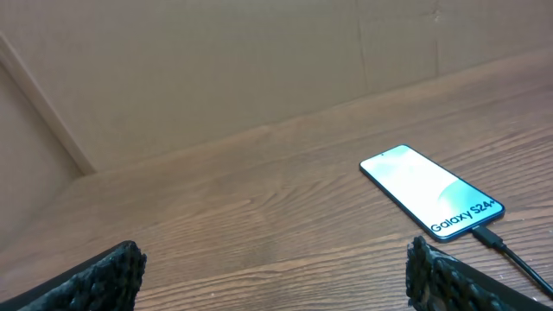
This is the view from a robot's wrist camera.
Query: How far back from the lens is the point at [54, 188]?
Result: 0.654 m
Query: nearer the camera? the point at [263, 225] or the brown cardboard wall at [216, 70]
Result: the point at [263, 225]
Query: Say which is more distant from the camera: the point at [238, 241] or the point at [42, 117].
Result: the point at [42, 117]
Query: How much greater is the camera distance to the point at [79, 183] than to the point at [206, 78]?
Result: 0.088 m
